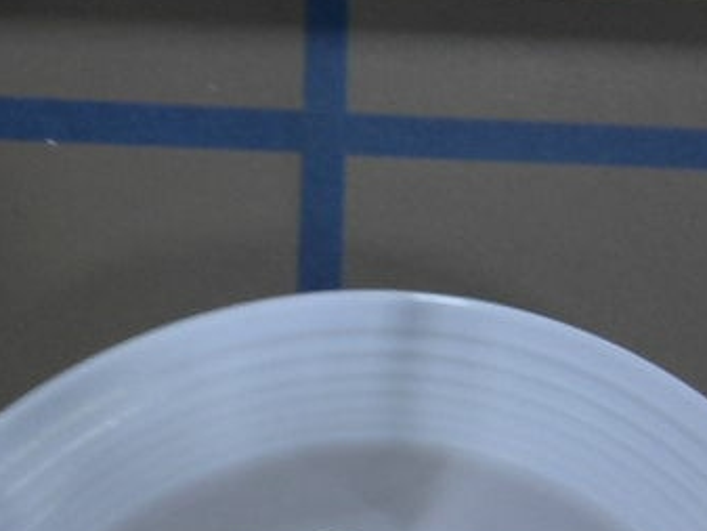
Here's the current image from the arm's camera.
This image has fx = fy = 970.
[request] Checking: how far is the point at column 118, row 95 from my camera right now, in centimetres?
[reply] 21.4
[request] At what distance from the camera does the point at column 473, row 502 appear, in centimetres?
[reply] 20.3
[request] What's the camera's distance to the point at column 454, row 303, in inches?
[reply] 7.6
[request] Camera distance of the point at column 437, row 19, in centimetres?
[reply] 22.6
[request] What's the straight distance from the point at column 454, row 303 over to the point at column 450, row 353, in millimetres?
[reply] 10
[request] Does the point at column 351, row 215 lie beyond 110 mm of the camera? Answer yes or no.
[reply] yes
